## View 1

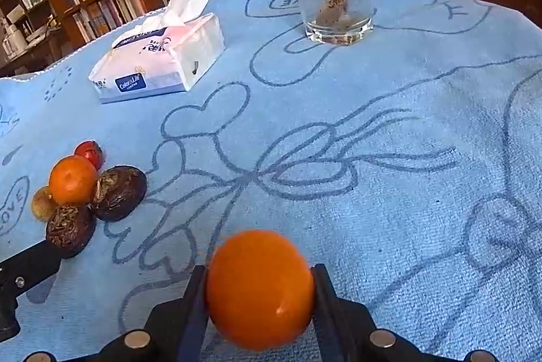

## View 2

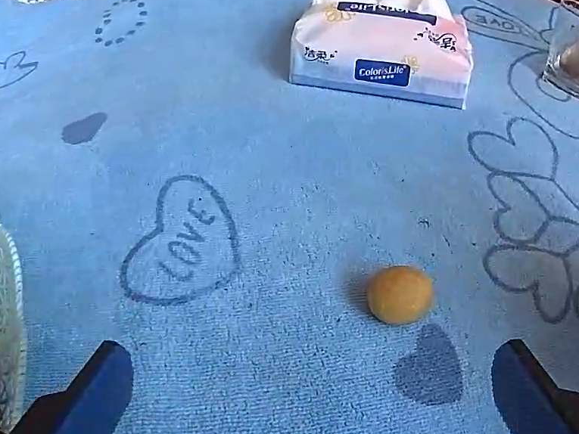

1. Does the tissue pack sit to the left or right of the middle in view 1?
left
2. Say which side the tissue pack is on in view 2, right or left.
right
